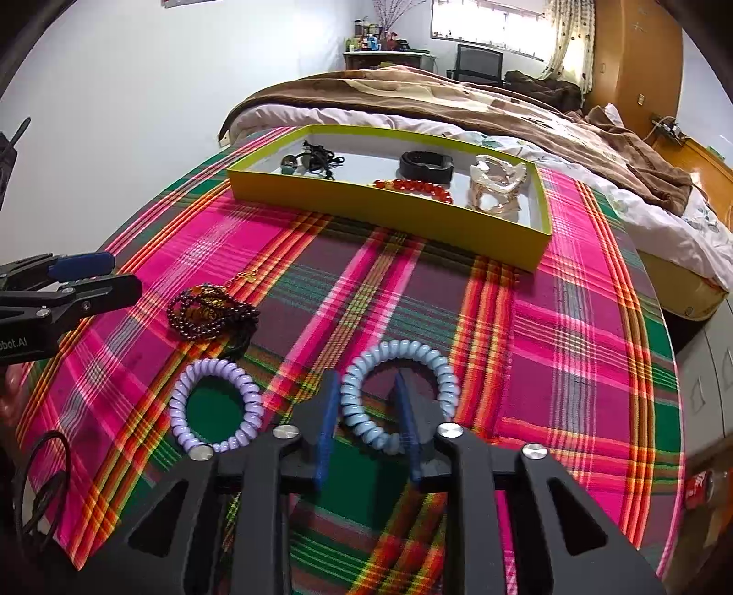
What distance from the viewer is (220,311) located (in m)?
0.15

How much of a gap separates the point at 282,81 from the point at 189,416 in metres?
2.12

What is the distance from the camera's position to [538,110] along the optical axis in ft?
3.59

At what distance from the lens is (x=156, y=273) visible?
0.19 metres

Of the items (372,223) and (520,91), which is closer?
(372,223)

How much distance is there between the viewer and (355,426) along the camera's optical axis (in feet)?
0.38

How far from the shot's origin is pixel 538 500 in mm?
46

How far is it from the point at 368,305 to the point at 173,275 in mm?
154

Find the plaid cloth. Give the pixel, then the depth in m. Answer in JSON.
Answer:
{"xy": [573, 329], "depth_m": 0.143}

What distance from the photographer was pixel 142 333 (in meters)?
0.15

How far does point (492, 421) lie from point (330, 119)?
0.76m

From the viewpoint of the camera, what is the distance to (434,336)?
0.477 feet

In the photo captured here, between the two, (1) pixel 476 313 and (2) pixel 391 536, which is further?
(1) pixel 476 313

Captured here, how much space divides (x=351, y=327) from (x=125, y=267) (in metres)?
0.23

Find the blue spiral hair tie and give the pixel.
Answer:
(352, 392)

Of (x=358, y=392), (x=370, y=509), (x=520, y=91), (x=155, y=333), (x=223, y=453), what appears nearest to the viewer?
(x=223, y=453)

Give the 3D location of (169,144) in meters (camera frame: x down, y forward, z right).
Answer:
(-0.805, 0.966, -0.961)

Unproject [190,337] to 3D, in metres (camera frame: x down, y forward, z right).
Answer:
(0.018, 0.144, -0.103)

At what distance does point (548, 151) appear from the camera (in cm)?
52.4
